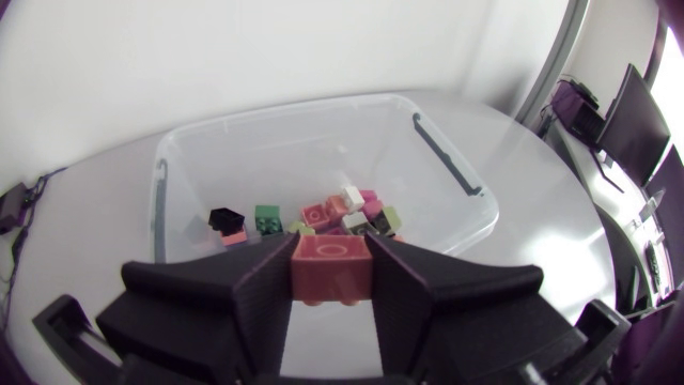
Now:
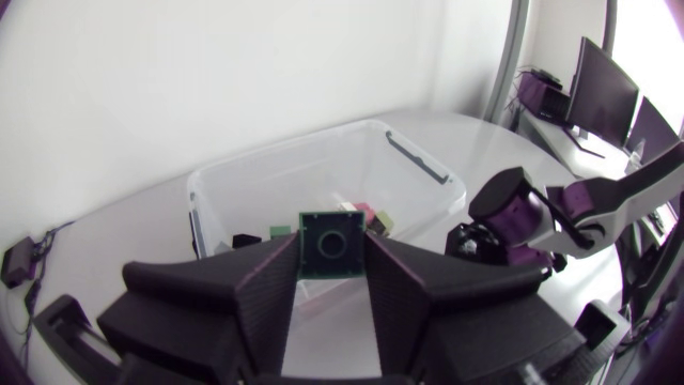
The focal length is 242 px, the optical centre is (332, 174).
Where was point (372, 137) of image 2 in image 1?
[396, 116]
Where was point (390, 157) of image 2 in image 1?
[413, 145]
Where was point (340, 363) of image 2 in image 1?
[308, 369]
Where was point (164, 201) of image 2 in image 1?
[155, 153]
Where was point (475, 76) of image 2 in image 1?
[513, 71]
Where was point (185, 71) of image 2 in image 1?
[193, 14]
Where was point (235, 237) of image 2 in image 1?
[213, 212]
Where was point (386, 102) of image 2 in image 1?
[416, 77]
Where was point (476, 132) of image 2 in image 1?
[504, 130]
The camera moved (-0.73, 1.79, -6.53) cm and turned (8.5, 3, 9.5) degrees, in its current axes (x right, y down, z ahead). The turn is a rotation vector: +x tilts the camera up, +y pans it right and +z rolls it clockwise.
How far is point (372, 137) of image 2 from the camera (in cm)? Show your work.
Match in image 1: (396, 116)
Lens distortion: small
With the camera's turn undone = (396, 116) rotated by (-8.5, -3, -9.5) degrees = (374, 145)
Shift in y = 145 - 137 = 8 px, too small to triangulate
Depth by eye: about 36.4 cm
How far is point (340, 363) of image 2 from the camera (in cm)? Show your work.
Match in image 1: (308, 369)
Lens distortion: too large to triangulate
Depth by eye: about 24.5 cm
